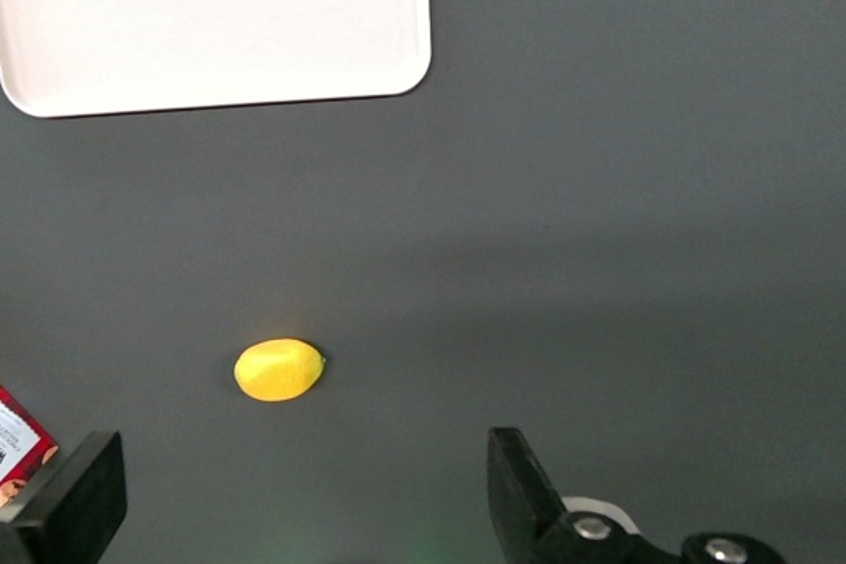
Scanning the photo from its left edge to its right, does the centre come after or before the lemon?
After

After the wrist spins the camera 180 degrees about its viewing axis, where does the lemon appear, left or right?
Right

